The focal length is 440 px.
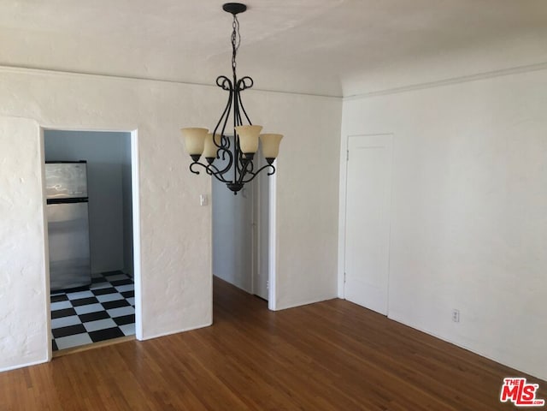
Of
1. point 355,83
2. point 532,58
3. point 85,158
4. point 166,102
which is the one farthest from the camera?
point 85,158

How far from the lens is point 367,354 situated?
4.02 m

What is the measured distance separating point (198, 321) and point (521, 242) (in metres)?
3.07

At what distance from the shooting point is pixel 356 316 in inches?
194

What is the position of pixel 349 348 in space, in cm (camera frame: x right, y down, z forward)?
(71, 133, 412)

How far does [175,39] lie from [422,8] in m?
1.93

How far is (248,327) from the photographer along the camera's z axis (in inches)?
181

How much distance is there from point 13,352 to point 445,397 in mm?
3438

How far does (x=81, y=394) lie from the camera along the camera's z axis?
3.31 m

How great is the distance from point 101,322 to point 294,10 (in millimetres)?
3611

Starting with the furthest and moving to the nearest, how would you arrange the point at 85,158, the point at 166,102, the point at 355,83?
1. the point at 85,158
2. the point at 355,83
3. the point at 166,102

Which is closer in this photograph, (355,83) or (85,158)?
(355,83)

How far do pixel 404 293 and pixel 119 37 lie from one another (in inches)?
143

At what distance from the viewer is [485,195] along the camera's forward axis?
3877 millimetres

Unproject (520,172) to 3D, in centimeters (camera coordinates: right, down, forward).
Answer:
(201, -27, 362)

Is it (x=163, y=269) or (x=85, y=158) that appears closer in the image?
(x=163, y=269)

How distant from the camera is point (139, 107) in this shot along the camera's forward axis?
159 inches

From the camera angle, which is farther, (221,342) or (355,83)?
(355,83)

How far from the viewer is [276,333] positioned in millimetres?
4453

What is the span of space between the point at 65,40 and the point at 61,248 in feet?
9.41

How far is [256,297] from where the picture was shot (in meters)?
5.56

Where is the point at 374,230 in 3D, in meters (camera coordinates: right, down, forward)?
(1.14, 0.28, 5.00)

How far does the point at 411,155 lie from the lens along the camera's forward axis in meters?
4.53
